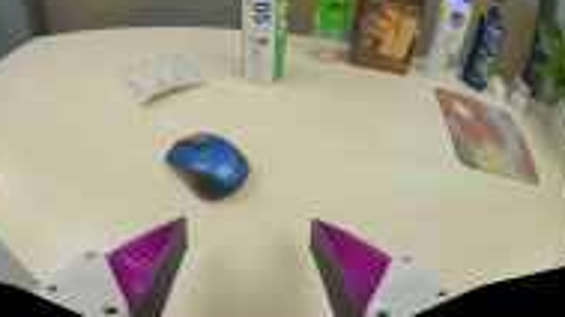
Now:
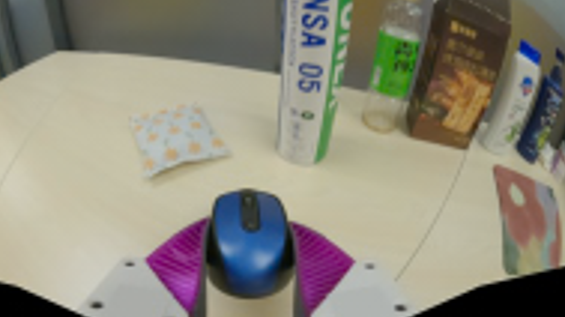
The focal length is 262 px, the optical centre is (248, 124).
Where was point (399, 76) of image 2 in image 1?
[334, 15]
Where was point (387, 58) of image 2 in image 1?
[323, 2]
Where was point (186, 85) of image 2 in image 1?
[163, 43]
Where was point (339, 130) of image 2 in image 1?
[291, 62]
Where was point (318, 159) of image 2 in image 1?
[276, 79]
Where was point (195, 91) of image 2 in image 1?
[172, 46]
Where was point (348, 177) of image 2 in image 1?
[300, 90]
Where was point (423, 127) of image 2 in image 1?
[361, 56]
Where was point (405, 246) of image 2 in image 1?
[352, 132]
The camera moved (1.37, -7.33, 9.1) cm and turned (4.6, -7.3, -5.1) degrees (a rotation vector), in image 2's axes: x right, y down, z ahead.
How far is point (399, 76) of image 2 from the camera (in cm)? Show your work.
Same point in image 1: (334, 15)
Lens distortion: too large to triangulate
Depth ~ 29.6 cm
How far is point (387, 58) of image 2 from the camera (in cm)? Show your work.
Same point in image 1: (323, 2)
Lens distortion: too large to triangulate
Depth ~ 29.3 cm
